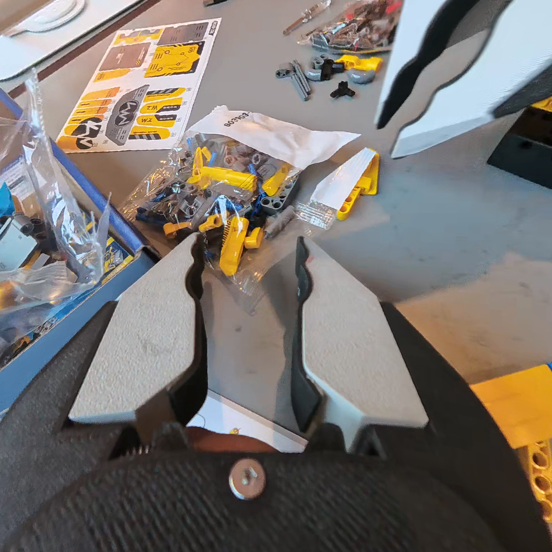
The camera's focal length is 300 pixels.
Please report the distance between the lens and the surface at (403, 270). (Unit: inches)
The camera is 7.0 inches from the surface at (403, 270).
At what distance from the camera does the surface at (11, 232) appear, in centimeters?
Close to 16.7 centimeters.
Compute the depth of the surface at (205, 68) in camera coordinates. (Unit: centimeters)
It's 27.9 centimeters away.
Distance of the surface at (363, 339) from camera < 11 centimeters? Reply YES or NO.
YES
